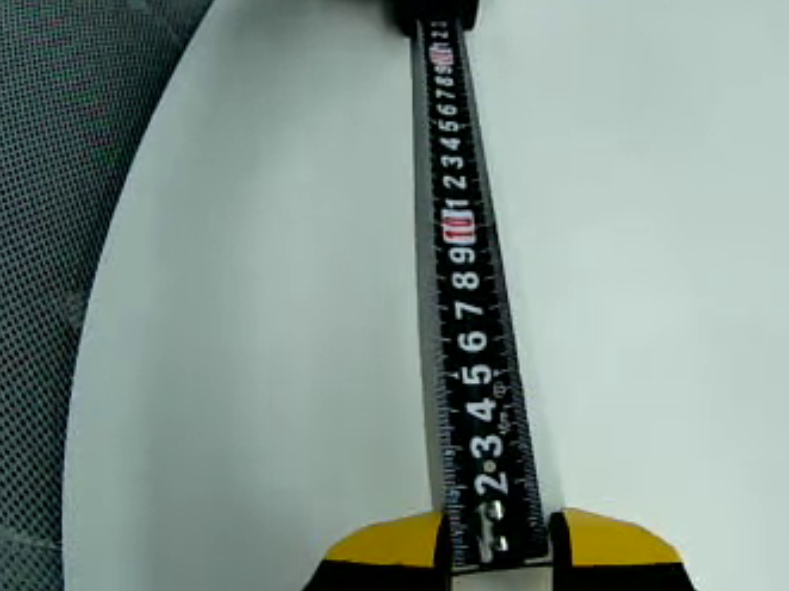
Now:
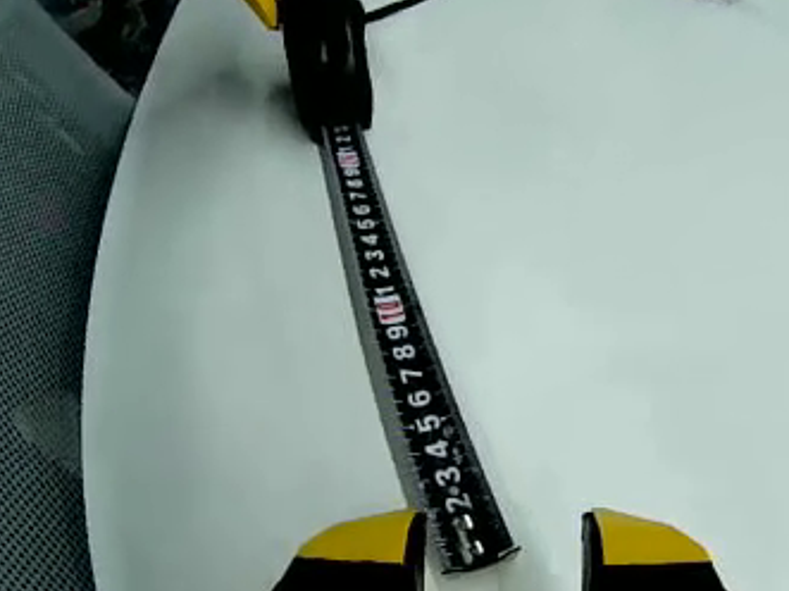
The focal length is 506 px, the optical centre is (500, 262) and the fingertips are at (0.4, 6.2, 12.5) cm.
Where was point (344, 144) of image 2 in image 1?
[439, 39]
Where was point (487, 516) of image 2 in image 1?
[524, 508]
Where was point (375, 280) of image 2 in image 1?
[448, 189]
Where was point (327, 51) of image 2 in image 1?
out of view
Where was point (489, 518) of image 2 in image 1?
[526, 511]
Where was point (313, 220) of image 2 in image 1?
[391, 121]
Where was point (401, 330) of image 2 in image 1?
[467, 253]
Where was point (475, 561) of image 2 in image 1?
[495, 560]
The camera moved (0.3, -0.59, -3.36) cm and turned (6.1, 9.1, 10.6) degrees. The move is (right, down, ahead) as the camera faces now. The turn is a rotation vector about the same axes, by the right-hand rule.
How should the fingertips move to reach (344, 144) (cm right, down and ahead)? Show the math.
Same point in image 1: (439, 39)
Lens distortion: too large to triangulate
Estimated depth ~ 25.8 cm
Right of the camera ~ -8.4 cm
Down from the camera ~ -6.4 cm
From the fingertips = (right, down, depth) - fingertips = (-8.4, -6.4, 25.8) - (0.4, 6.2, 12.5) = (-8.8, -12.6, 13.3) cm
Between the fingers? no
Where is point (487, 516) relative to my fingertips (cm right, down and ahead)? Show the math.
Same point in image 1: (524, 508)
Lens distortion: too large to triangulate
Estimated depth ~ 14.7 cm
Right of the camera ~ -0.4 cm
Down from the camera ~ 8.1 cm
From the fingertips = (right, down, depth) - fingertips = (-0.4, 8.1, 14.7) - (0.4, 6.2, 12.5) = (-0.8, 1.9, 2.2) cm
Between the fingers? no
